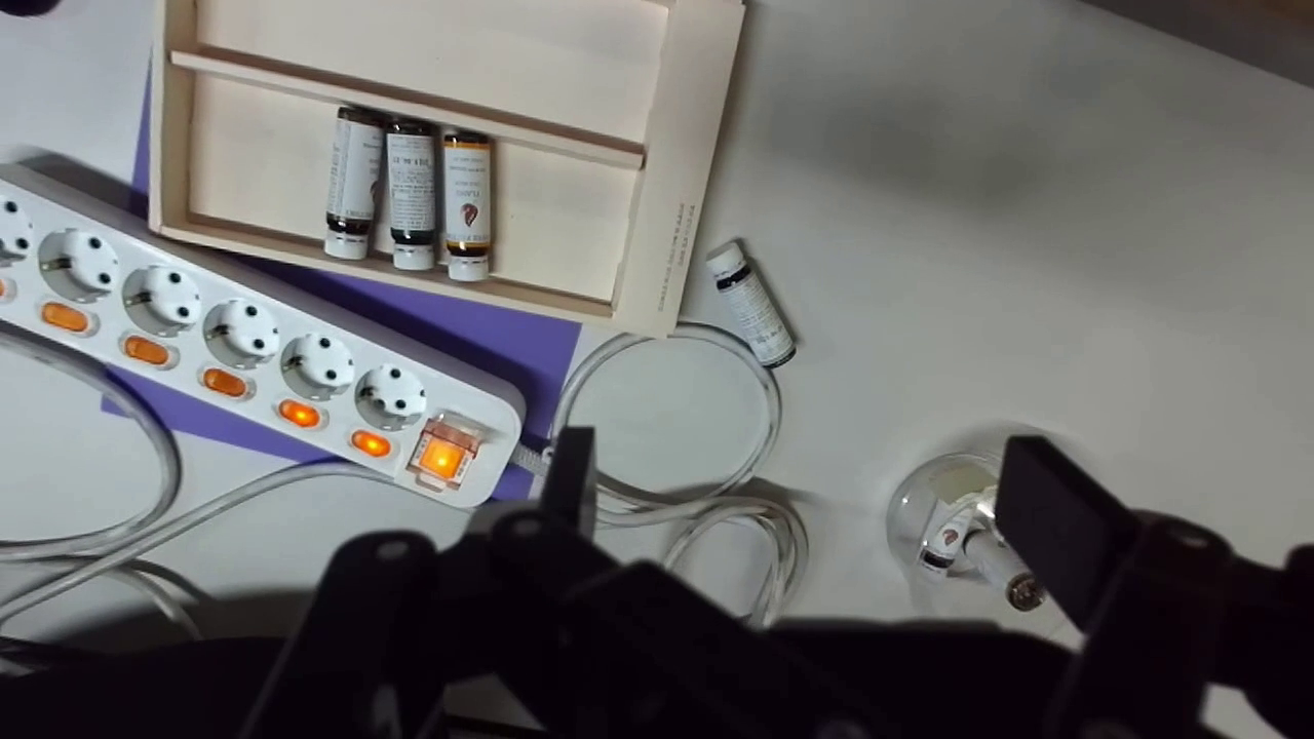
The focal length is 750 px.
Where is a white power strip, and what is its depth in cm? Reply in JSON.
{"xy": [144, 301], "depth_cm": 40.9}
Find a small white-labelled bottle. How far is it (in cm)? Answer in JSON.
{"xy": [755, 311], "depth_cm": 45.0}
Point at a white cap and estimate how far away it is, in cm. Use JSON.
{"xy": [467, 270], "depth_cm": 42.3}
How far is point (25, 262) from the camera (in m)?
0.386
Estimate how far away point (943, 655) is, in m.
0.091
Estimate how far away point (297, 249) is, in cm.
41.6
